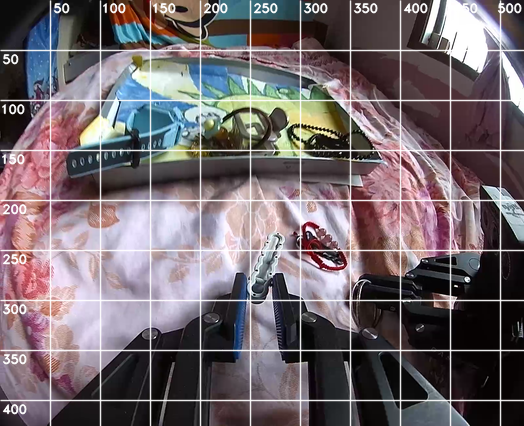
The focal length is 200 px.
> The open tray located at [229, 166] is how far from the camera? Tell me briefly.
Around 0.168 m.
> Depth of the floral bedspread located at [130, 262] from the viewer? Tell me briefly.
Looks like 0.116 m.
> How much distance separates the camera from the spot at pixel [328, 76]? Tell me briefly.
That's 0.836 m.
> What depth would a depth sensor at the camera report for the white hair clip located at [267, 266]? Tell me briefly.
Roughly 0.131 m from the viewpoint.
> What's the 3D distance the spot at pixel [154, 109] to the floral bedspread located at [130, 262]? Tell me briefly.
That's roughly 0.130 m.
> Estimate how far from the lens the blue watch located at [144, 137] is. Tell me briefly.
Somewhere near 0.112 m.
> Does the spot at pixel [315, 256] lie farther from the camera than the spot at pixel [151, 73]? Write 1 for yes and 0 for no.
0
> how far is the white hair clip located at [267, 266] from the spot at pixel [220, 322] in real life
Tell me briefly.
About 0.060 m, straight-line.
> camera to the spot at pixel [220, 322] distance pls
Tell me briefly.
0.076 m from the camera.
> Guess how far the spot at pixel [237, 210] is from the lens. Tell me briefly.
The spot at pixel [237, 210] sits about 0.157 m away.
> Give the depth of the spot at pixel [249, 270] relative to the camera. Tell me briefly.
0.143 m, roughly.
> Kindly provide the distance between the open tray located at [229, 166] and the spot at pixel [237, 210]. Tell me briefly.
approx 0.041 m
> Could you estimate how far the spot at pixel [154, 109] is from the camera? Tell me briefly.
Depth: 0.138 m.
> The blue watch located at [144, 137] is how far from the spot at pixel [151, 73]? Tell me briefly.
0.230 m
